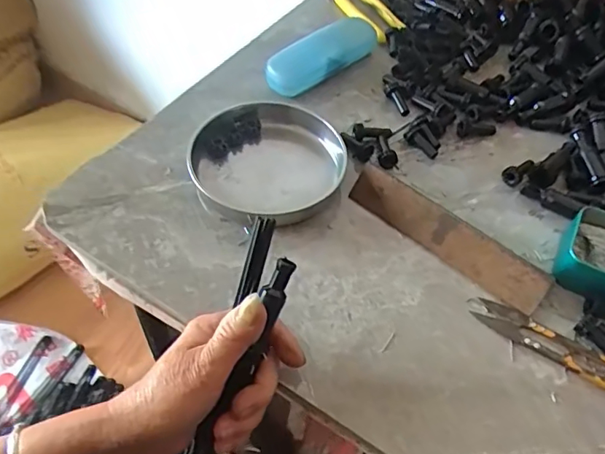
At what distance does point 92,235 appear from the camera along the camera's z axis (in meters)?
0.456

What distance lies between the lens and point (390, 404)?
37.4cm

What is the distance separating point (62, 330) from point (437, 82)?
1.094 m

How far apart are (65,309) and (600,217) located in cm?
119.9

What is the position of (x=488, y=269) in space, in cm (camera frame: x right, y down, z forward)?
(15.3, 3.5, 43.5)

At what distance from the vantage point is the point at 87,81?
1914 mm

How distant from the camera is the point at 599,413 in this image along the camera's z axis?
37.6 centimetres

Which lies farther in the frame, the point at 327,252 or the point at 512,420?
the point at 327,252

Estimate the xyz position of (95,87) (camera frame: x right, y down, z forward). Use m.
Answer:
(-0.760, -0.509, 1.942)

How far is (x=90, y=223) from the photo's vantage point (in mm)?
465

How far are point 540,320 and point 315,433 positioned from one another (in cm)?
79.7

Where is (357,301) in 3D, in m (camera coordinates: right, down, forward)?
(0.044, 0.060, 0.425)

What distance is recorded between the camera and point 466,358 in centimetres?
39.8

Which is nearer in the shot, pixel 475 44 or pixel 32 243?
pixel 475 44

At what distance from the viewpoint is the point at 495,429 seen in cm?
36.6

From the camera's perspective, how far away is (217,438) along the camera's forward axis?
0.353 metres

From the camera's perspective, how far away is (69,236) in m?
0.457

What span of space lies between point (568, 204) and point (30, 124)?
148.7 cm

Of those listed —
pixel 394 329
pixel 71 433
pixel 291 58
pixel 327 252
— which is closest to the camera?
pixel 71 433

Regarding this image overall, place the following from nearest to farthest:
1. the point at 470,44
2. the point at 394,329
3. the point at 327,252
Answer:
the point at 394,329 < the point at 327,252 < the point at 470,44

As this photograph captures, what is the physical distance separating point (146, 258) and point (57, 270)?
0.966m

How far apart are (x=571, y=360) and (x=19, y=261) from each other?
1277 mm
